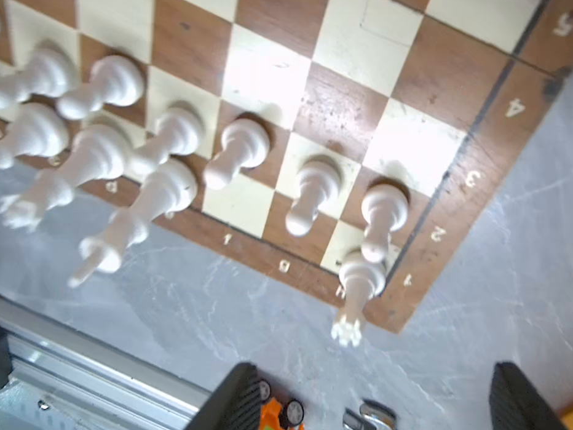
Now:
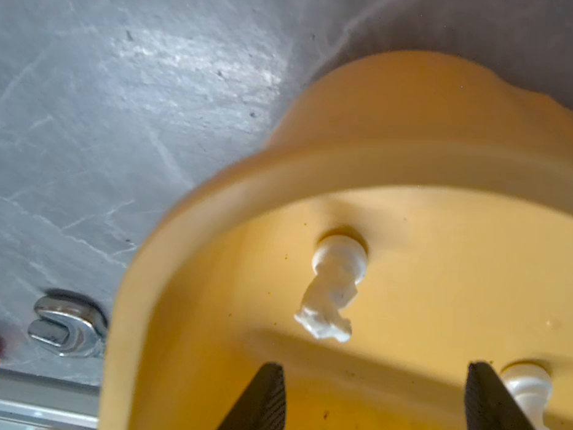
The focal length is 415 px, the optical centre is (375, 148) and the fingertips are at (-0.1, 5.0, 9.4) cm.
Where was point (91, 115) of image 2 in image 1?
[483, 334]
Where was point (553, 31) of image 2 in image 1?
out of view
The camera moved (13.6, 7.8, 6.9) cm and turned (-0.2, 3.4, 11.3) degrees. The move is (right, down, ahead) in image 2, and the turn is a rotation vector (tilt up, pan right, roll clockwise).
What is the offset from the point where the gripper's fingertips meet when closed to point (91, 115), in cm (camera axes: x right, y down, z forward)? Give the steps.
Same point in image 1: (483, 334)
Lens distortion: small
With the camera's turn undone = (483, 334) rotated by (0.2, -3.4, -11.3) degrees = (490, 307)
Parallax in x = 490 − 91 = 399 px
Pixels from centre = 490 − 375 = 115 px
Depth = (focal length × move right − pixels from centre × move ahead) ÷ parallax = (415 × 13.6 − 115 × 6.9) ÷ 399 = (5644 − 793.5) ÷ 399 = 4850.5 ÷ 399 = 12.2 cm
Right of the camera = (x − centre x) × depth ÷ focal length = (91 − 375) × 12.2 ÷ 415 = -8.3 cm
Down from the camera = (y − centre y) × depth ÷ focal length = (115 − 148) × 12.2 ÷ 415 = -1.0 cm
Offset = (right, down, depth) − fingertips = (-8.3, -1.0, 12.2) − (-0.1, 5.0, 9.4) = (-8.2, -6.0, 2.8) cm
If I closed now, would that point be between the fingertips? no
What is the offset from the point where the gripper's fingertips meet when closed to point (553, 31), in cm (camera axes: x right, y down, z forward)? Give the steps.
Same point in image 1: out of view, so can't triangulate
Depth ≈ 10.3 cm
Right of the camera ≈ 4.4 cm
Down from the camera ≈ -2.7 cm
Offset = (right, down, depth) − fingertips = (4.4, -2.7, 10.3) − (-0.1, 5.0, 9.4) = (4.5, -7.7, 0.9) cm
If I closed now, would that point be between the fingertips? no
